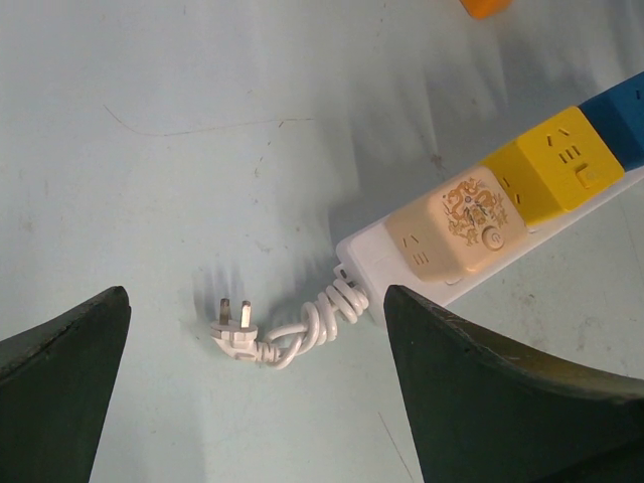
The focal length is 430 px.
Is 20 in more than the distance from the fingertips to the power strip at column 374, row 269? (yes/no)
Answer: yes
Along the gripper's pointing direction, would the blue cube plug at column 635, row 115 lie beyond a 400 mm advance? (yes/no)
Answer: no
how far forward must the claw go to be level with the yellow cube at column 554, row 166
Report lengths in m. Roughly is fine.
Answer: about 0.13 m
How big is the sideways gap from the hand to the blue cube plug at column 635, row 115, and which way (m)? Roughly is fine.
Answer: right 0.26 m
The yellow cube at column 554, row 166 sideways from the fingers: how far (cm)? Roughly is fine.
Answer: right 19 cm
